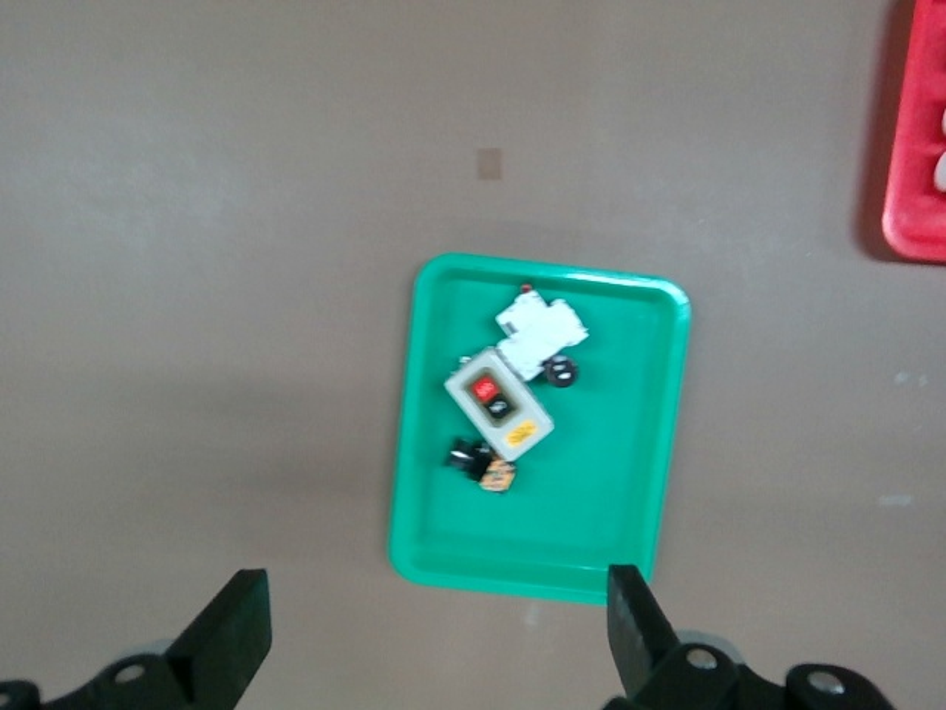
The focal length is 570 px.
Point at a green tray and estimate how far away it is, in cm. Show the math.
Location: (580, 511)
Edge pixels: (517, 593), (557, 265)
Size in pixels = √((557 − 517)² + (593 − 265)²) = 330 px
True size ≈ 32.8 cm
Depth = focal length × true size ÷ size in pixels = 570 × 32.8 ÷ 330 = 56.7 cm
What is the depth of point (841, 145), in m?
0.550
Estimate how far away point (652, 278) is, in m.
0.544
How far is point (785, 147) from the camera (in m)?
0.550
